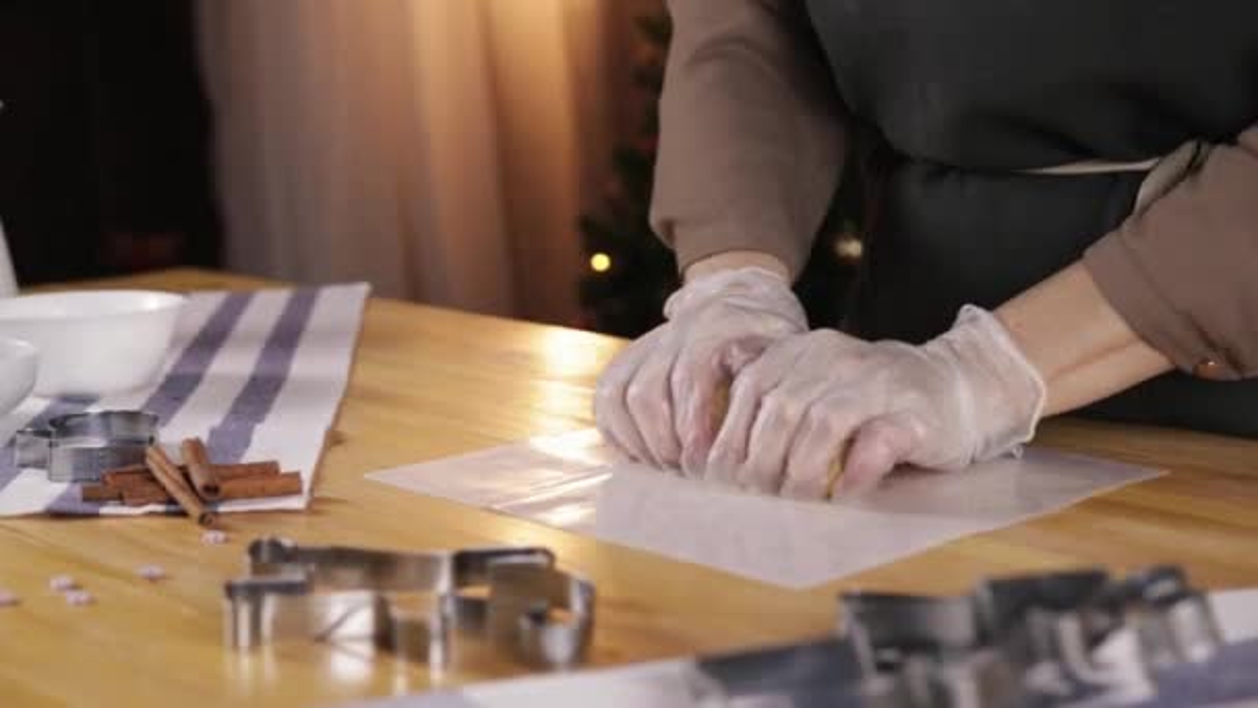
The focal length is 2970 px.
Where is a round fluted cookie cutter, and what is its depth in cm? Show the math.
Position in the image: (87, 444)
Edge pixels: (17, 456), (156, 431)
Apparent size = sqrt((156 - 17)^2 + (456 - 431)^2) = 141 px
Actual size: about 7.4 cm
Depth = focal length * actual size / apparent size = 2970 * 7.4 / 141 = 155.9 cm
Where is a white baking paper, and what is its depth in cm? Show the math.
Position in the image: (754, 518)
Edge pixels: (375, 475), (1157, 475)
Apparent size = 1157 - 375 = 782 px
Actual size: about 38.6 cm
Depth = focal length * actual size / apparent size = 2970 * 38.6 / 782 = 146.6 cm
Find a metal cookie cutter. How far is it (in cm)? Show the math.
Position in the image: (414, 601)
Edge pixels: (224, 588), (592, 613)
Apparent size = sqrt((592 - 224)^2 + (613 - 588)^2) = 369 px
Actual size: about 15.5 cm
Depth = focal length * actual size / apparent size = 2970 * 15.5 / 369 = 124.8 cm
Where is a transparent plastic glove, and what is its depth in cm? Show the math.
Position in the image: (876, 410)
Edge pixels: (714, 444), (1041, 381)
Apparent size = sqrt((1041 - 714)^2 + (444 - 381)^2) = 333 px
Actual size: about 16.8 cm
Depth = focal length * actual size / apparent size = 2970 * 16.8 / 333 = 149.8 cm
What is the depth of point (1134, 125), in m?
1.67
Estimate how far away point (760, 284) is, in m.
1.73
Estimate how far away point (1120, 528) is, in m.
1.42
